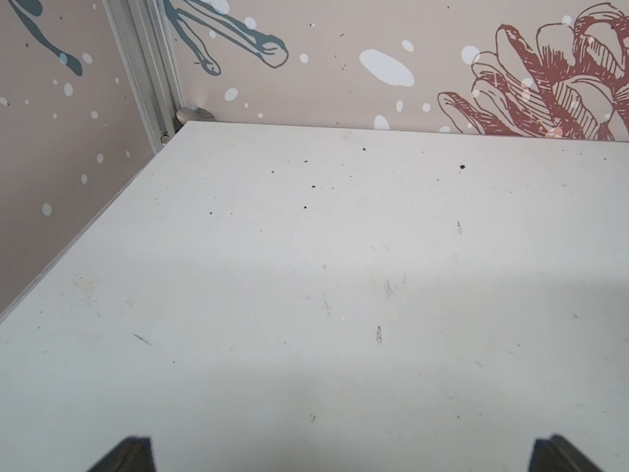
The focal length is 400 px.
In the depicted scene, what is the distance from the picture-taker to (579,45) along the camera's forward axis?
38.6cm

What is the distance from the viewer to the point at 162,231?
332 mm

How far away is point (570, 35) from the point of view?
1.254ft

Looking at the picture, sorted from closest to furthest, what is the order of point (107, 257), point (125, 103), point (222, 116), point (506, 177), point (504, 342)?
point (504, 342) < point (107, 257) < point (506, 177) < point (125, 103) < point (222, 116)

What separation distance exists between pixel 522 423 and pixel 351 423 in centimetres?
8.7

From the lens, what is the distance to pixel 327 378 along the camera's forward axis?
22.4cm

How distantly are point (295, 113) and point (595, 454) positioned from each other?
414 mm

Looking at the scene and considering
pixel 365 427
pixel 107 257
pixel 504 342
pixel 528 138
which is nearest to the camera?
pixel 365 427

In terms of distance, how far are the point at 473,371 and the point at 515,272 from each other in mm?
87

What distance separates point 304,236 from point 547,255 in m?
0.18

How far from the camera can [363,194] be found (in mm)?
347

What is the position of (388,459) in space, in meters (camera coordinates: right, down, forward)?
(0.036, 0.100, 0.190)

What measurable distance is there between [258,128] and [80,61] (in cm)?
17.4

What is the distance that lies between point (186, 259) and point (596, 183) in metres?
0.36

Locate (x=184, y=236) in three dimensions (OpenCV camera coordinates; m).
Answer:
(-0.102, 0.000, 0.324)

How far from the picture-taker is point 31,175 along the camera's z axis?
1.164 feet

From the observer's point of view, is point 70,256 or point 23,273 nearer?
point 70,256

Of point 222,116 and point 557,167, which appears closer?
point 557,167

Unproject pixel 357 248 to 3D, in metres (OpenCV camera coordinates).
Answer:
(0.033, 0.008, 0.300)

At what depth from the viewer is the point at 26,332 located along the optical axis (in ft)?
0.88

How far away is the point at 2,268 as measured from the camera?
0.34 metres

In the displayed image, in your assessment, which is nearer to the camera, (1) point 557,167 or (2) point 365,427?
(2) point 365,427

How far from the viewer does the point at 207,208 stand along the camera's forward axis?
0.35m
